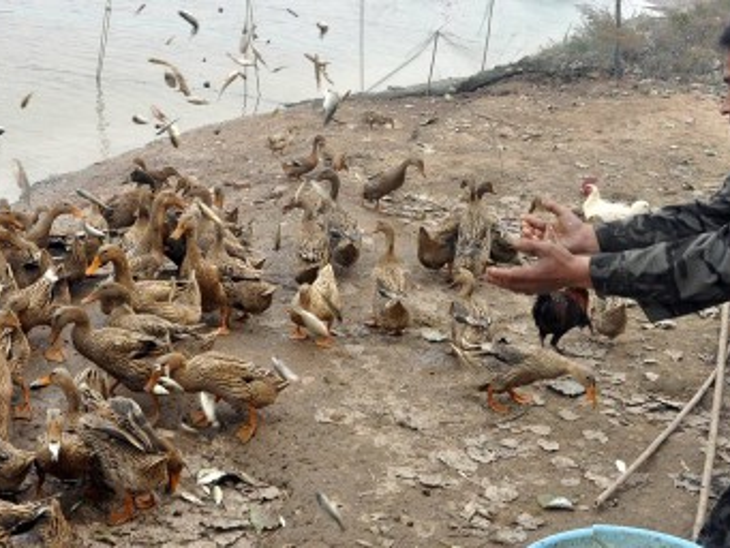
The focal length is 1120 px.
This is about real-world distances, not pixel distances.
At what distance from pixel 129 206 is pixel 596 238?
22.1 ft

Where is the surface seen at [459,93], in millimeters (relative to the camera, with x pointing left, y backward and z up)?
(-1480, -18048, 2871)

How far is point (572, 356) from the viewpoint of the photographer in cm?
858

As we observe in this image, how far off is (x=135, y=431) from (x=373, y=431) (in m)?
1.83

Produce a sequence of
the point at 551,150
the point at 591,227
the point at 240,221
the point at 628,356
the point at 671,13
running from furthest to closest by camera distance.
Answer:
the point at 671,13, the point at 551,150, the point at 240,221, the point at 628,356, the point at 591,227

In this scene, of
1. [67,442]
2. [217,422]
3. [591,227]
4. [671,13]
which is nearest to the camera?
[591,227]

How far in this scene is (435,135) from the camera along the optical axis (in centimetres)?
1540

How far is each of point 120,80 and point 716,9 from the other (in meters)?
11.9

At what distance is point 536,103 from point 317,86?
12.7 feet

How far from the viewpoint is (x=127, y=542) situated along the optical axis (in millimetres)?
5701

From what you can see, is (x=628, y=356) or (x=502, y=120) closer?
(x=628, y=356)

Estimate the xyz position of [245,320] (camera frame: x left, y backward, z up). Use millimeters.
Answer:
(947, -8817, -364)

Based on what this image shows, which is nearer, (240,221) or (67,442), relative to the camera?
(67,442)

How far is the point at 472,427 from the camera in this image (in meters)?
7.33

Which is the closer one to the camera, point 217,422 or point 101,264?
point 217,422

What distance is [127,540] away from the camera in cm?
572

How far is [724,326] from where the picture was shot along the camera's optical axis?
8.18 metres

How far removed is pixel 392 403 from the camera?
7552mm

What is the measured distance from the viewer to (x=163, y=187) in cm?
1105

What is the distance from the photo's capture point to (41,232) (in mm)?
9442

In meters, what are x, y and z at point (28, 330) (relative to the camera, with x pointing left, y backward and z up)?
(2.47, -8.05, -0.42)

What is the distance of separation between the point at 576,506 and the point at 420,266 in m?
4.18

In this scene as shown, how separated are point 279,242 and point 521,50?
18.3 m
